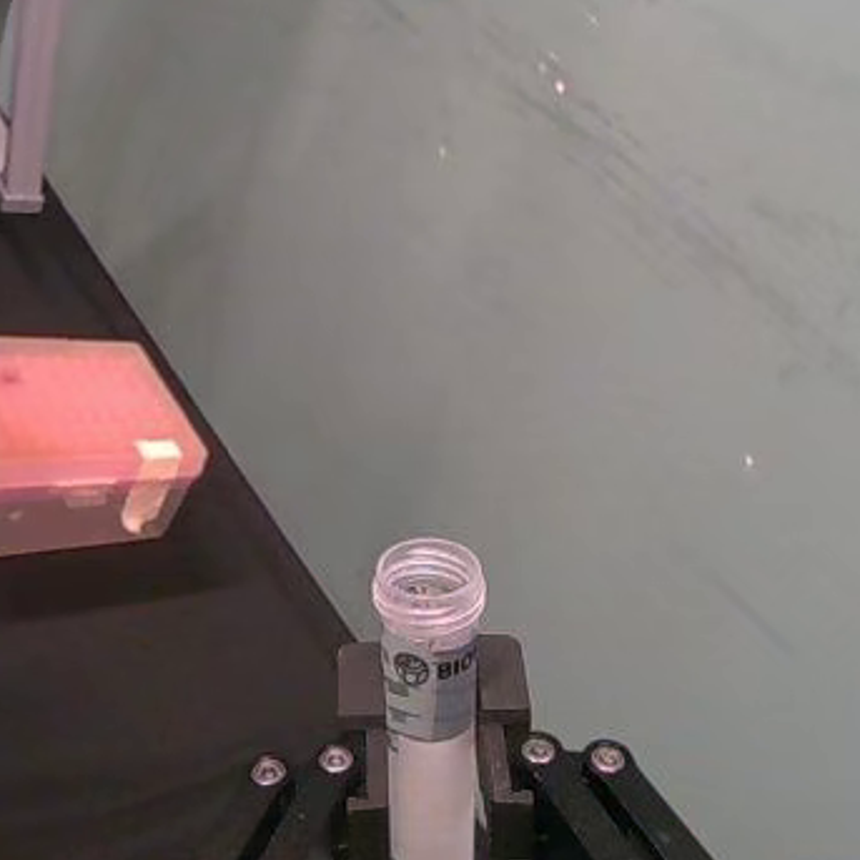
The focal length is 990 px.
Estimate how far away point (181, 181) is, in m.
1.173
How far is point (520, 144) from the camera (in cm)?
82.5
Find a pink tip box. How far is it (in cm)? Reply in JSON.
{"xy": [18, 442], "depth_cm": 38.6}
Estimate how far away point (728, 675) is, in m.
0.696
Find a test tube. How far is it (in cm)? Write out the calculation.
Pixel: (430, 587)
Edge pixels: (387, 705), (475, 705)
Apparent span = 475 - 387 = 88 px
Actual span ≈ 1.3 cm
Distance = focal length × actual span / apparent span = 990 × 1.3 / 88 = 14.6 cm
